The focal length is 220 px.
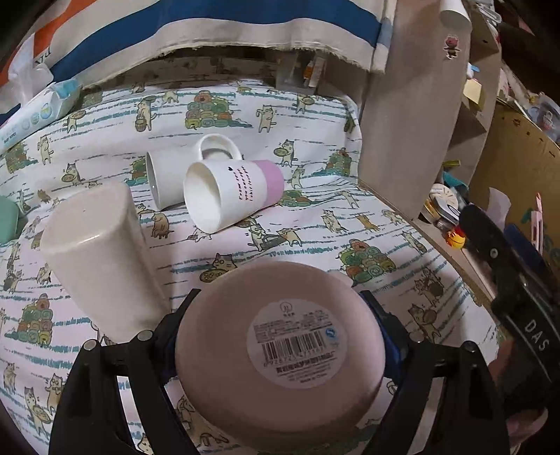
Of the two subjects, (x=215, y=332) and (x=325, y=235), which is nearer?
(x=215, y=332)

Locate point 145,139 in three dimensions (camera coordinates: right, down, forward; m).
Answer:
(-0.198, -0.140, 0.253)

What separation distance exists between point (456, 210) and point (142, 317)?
1.682 feet

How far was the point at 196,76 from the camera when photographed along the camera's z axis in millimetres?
311

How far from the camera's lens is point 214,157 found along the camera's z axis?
250 mm

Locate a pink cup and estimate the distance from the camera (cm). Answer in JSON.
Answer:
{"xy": [280, 354], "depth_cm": 6.2}

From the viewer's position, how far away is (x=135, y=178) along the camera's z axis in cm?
29.7

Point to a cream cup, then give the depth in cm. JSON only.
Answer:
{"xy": [95, 256], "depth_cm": 7.6}

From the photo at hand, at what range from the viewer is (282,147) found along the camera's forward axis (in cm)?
37.3

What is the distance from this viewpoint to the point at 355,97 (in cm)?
37.1

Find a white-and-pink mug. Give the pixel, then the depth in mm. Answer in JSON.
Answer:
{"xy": [235, 193], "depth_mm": 203}

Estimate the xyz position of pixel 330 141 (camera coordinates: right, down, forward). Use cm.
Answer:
(10.5, -18.8, 40.1)

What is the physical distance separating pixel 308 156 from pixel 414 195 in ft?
0.694

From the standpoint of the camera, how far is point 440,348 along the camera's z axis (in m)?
0.059

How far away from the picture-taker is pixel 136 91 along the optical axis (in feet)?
0.854

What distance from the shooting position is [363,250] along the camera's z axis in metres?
0.253

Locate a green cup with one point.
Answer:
(7, 221)

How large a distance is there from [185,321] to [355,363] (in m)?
0.062

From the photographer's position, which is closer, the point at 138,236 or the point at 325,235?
the point at 138,236

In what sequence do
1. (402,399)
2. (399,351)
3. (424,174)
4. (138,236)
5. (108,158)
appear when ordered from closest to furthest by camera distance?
(402,399)
(399,351)
(138,236)
(108,158)
(424,174)

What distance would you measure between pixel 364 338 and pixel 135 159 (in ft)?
1.191
